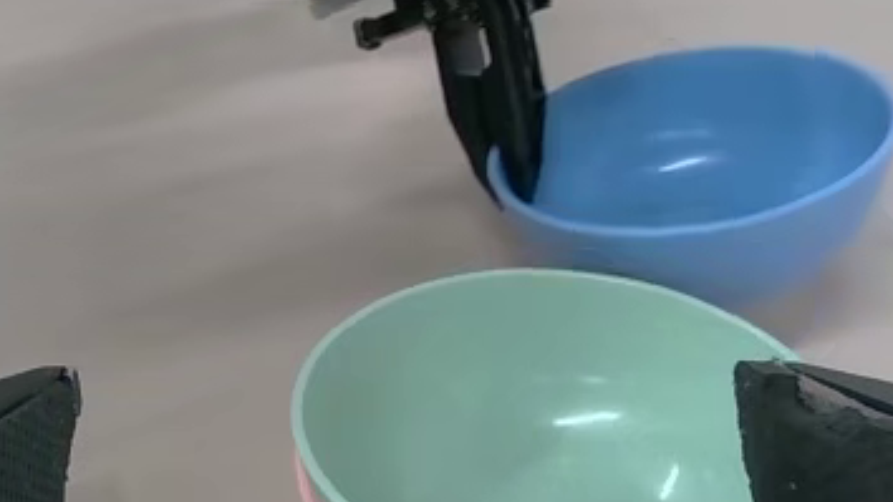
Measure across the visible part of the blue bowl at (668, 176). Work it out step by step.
Physical span ~ 12.7 cm
Edges: (490, 176), (884, 176)
Span in pixels = 884 - 490 = 394 px
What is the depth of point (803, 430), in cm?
8.6
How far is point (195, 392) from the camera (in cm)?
35.0
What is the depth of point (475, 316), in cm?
29.3
